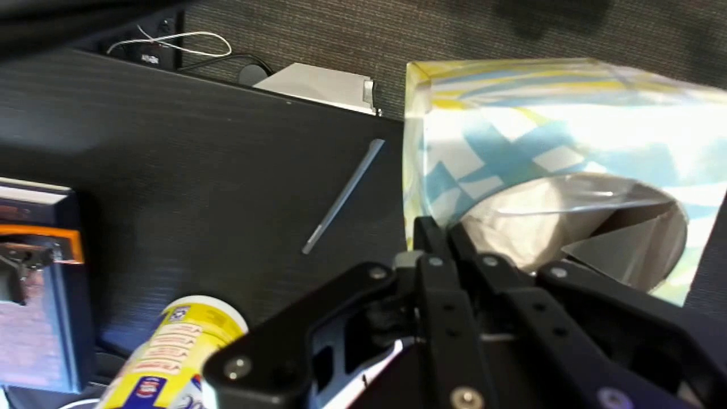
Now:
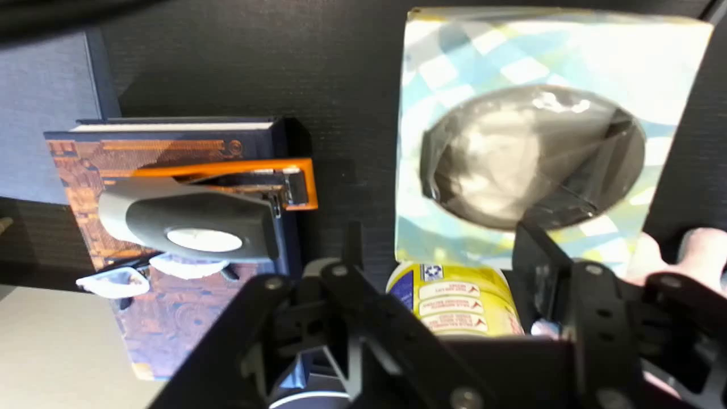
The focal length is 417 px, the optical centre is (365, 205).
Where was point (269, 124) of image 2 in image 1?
[59, 198]
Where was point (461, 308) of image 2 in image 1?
[177, 343]
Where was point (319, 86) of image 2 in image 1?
[109, 174]
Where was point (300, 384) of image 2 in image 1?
[76, 390]
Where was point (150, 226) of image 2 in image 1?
out of view
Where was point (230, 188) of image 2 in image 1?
[13, 243]
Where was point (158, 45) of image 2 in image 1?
out of view
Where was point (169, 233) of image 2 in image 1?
out of view
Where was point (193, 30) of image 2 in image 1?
[14, 121]
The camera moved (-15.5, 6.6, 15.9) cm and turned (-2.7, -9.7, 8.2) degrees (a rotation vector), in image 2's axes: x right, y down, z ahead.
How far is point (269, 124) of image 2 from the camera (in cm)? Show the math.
Match in image 1: (59, 198)
Lens distortion: small
Corrected for the turn = (59, 198) rotated by (2.7, 9.7, -8.2) degrees = (157, 215)
Parallax in x = 157 - 269 = -112 px
Pixels from centre = 157 - 365 = -208 px
Depth = (focal length · move right - pixels from centre · move ahead) / parallax = (417 · (-15.5) - (-208) · 15.9) / (-112) = (-6463.5 - (-3307.2)) / (-112) = -3156.3 / (-112) = 28.2 cm
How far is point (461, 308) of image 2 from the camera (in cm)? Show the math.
Match in image 1: (177, 343)
Lens distortion: small
Corrected for the turn = (177, 343) rotated by (2.7, 9.7, -8.2) degrees = (277, 333)
Parallax in x = 277 - 461 = -184 px
Pixels from centre = 277 - 365 = -88 px
Depth = (focal length · move right - pixels from centre · move ahead) / parallax = (417 · (-15.5) - (-88) · 15.9) / (-184) = (-6463.5 - (-1399.2)) / (-184) = -5064.3 / (-184) = 27.5 cm
